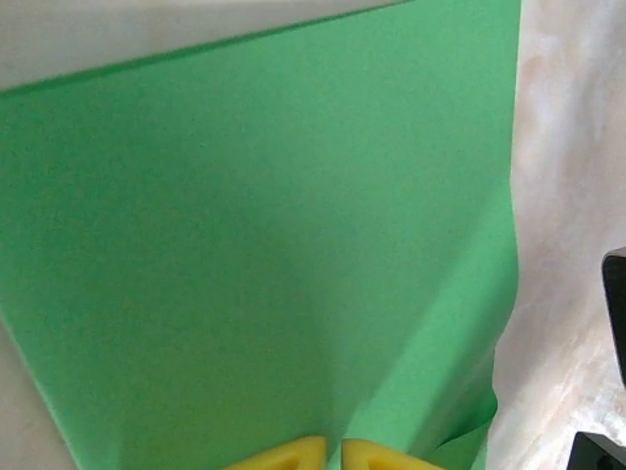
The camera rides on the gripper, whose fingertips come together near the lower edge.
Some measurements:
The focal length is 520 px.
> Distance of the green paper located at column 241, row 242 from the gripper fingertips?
The green paper located at column 241, row 242 is 4.8 centimeters away.
